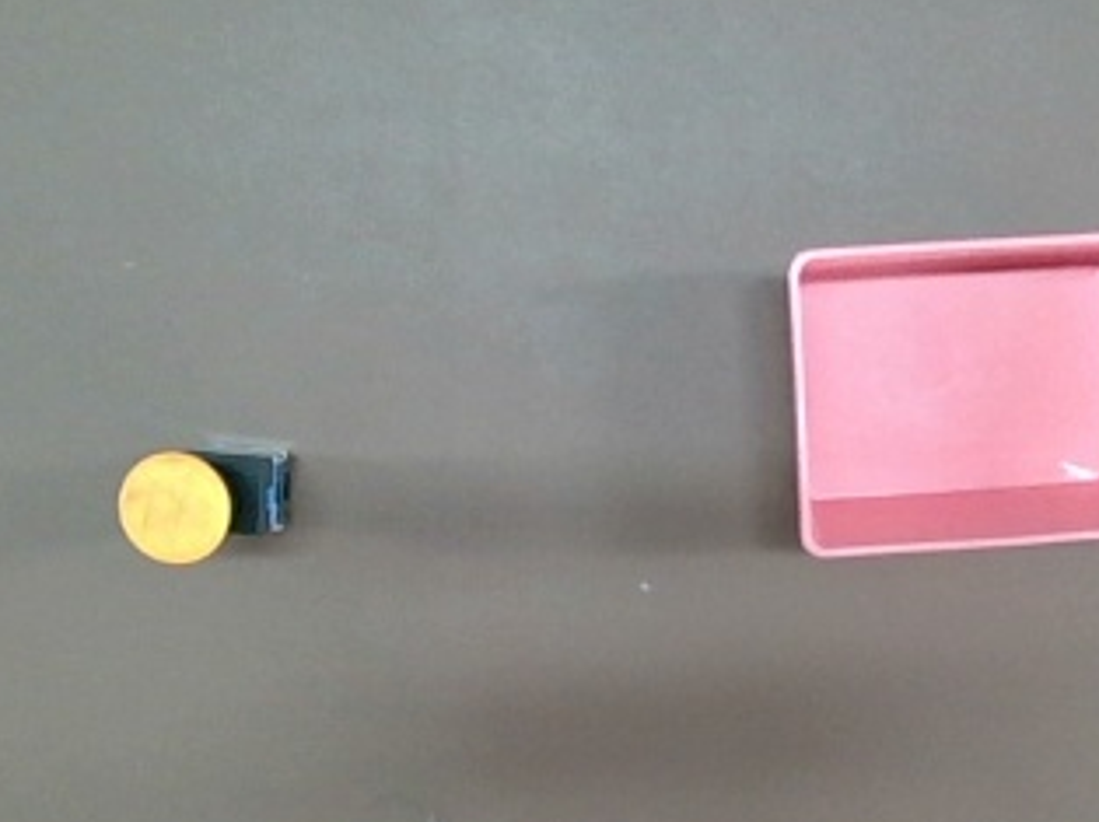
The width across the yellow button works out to 4 centimeters.
